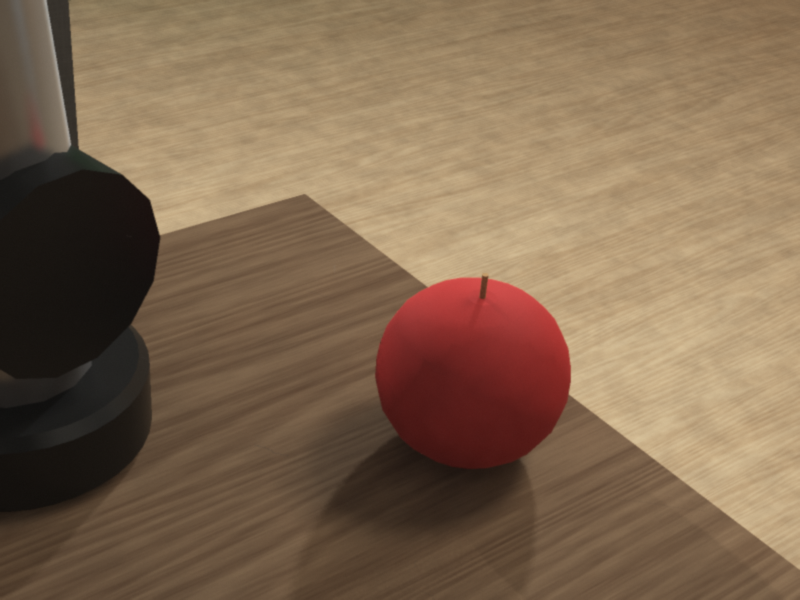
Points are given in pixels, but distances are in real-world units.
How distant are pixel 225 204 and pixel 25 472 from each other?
6.206 feet

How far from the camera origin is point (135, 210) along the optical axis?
17.99 inches

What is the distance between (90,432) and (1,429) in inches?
1.22

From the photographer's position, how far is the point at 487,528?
49.2 centimetres

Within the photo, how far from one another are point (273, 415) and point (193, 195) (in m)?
1.859

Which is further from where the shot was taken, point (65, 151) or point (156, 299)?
point (156, 299)

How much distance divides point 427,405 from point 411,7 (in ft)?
9.328

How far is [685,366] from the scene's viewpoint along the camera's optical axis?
201.8 cm

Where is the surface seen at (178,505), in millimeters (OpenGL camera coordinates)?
(-83, -77, -490)

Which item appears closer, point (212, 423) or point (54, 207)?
point (54, 207)

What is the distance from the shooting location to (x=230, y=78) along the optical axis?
2792mm

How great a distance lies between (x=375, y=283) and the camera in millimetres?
630

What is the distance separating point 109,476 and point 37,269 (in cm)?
9.7

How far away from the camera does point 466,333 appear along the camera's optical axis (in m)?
0.482

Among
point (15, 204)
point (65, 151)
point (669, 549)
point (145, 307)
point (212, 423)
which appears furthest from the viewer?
point (145, 307)

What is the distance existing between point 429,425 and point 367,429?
56 mm

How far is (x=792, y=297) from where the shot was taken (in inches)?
87.06

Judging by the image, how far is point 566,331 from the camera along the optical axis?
207.5cm

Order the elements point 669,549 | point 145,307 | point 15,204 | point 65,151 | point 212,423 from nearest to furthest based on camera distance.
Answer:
point 15,204, point 65,151, point 669,549, point 212,423, point 145,307

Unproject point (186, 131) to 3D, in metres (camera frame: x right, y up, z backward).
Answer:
(-0.420, 0.332, -2.567)

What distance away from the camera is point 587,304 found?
214.6cm

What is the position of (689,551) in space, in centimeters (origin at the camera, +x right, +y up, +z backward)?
(10.9, -9.4, -49.0)
